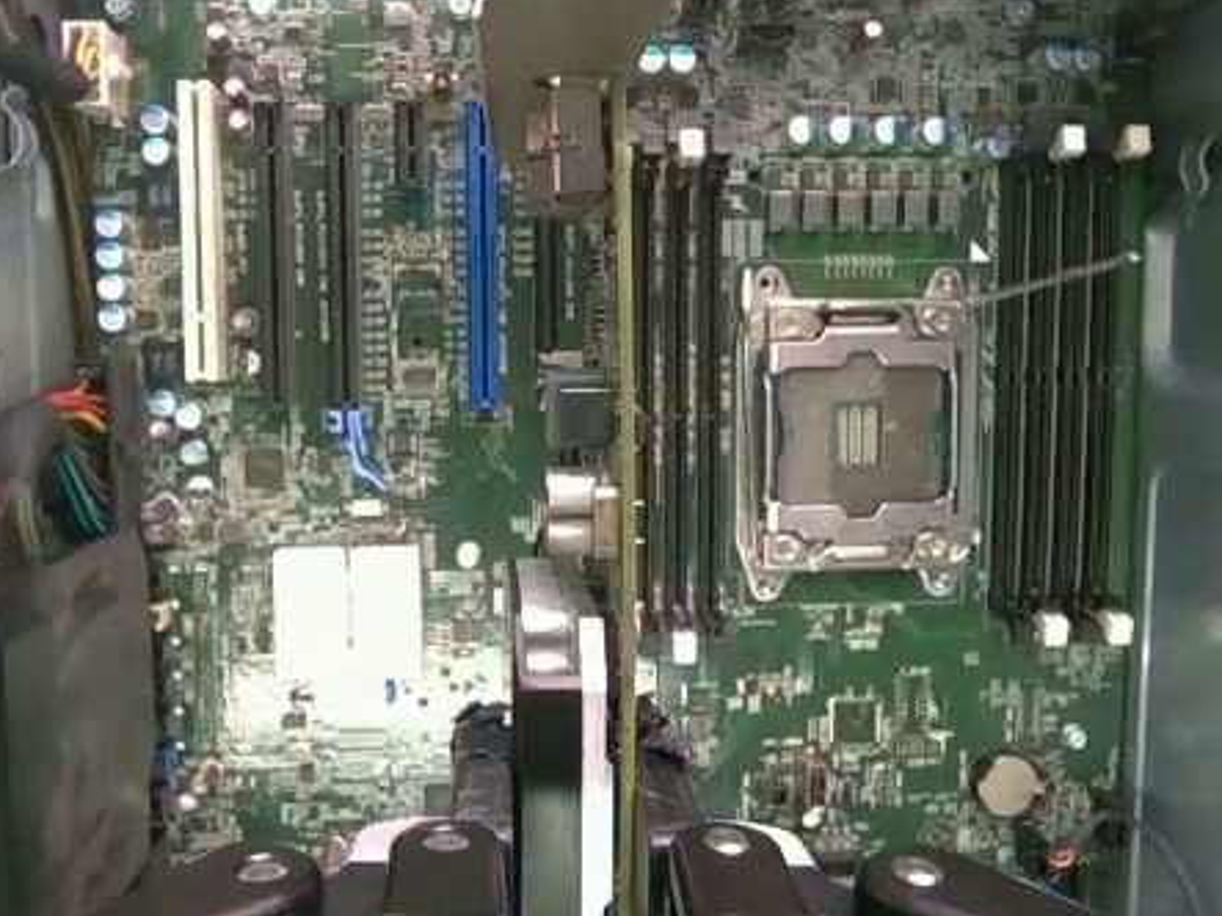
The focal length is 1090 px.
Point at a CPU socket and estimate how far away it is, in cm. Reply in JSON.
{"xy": [856, 390], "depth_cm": 33.4}
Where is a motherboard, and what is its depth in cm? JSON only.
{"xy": [881, 136], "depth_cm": 32.2}
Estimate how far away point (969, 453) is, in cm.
33.8
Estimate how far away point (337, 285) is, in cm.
32.4
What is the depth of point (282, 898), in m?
0.093
